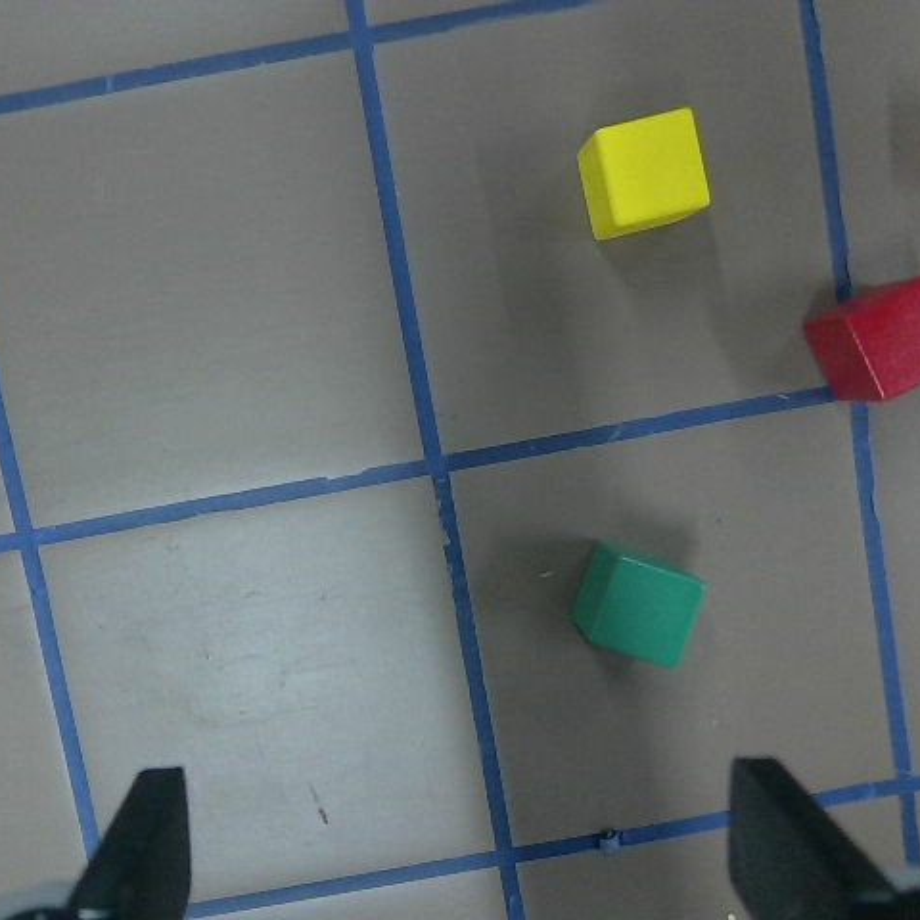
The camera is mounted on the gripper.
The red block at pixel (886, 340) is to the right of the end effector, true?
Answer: Yep.
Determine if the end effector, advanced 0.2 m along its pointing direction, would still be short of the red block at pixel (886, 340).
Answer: Yep.
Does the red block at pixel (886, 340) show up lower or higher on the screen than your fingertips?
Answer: Higher.
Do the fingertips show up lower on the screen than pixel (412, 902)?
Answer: Nope.
